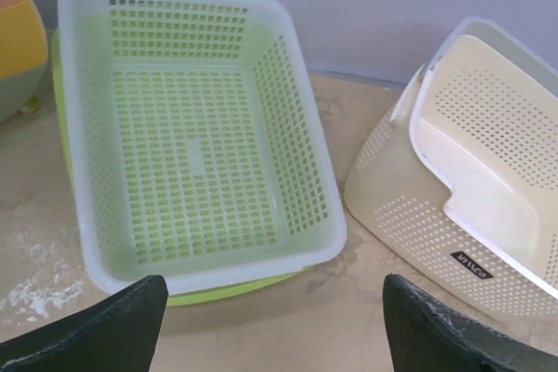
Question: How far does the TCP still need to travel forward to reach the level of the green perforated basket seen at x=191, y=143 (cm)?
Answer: 34.4

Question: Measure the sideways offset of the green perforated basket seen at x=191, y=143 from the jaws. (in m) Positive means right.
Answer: -0.129

